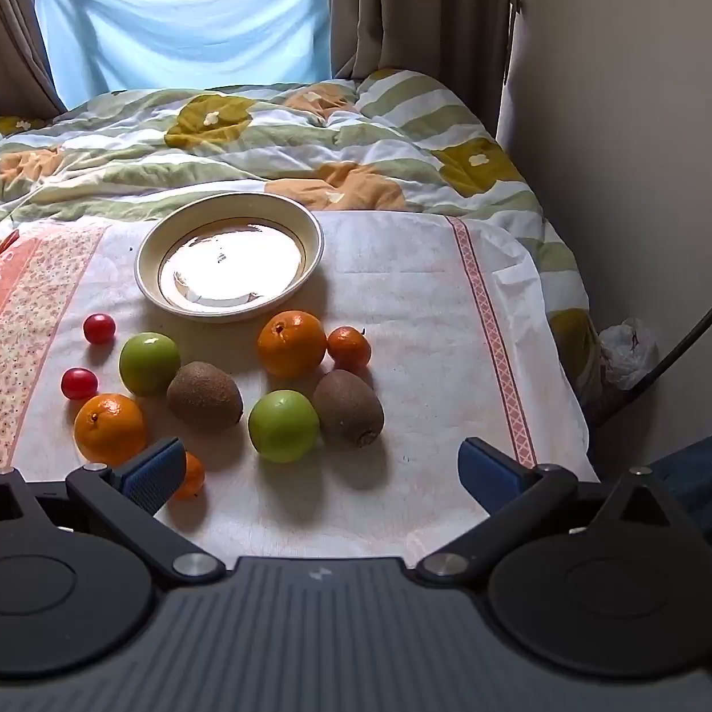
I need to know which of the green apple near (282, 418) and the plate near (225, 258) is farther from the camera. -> The plate
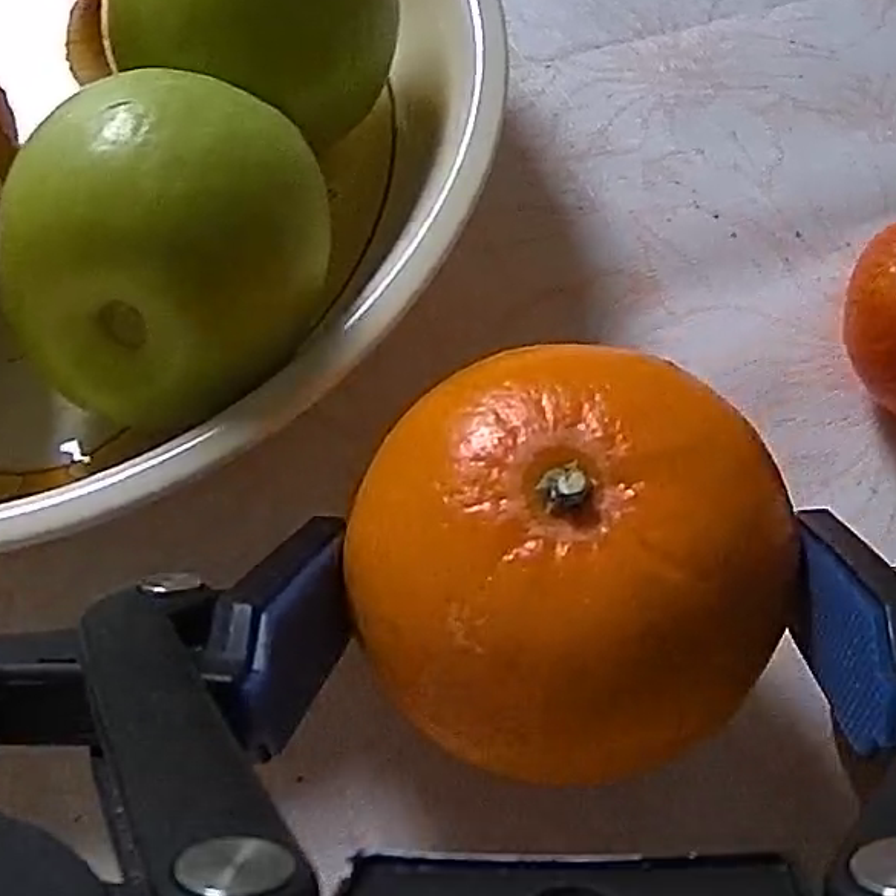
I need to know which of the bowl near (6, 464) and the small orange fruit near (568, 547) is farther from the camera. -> The bowl
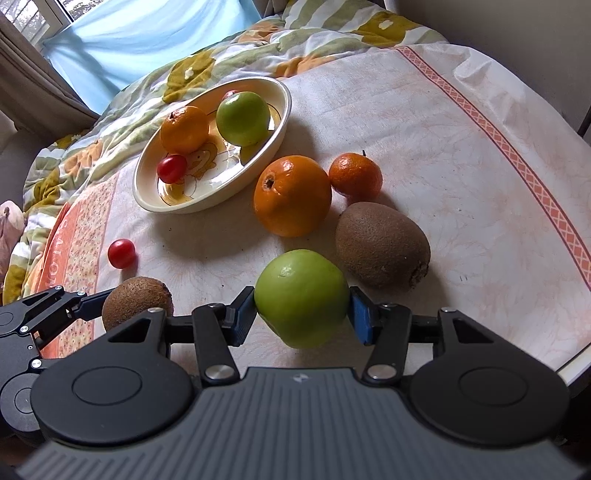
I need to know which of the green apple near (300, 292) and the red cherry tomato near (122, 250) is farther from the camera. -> The red cherry tomato
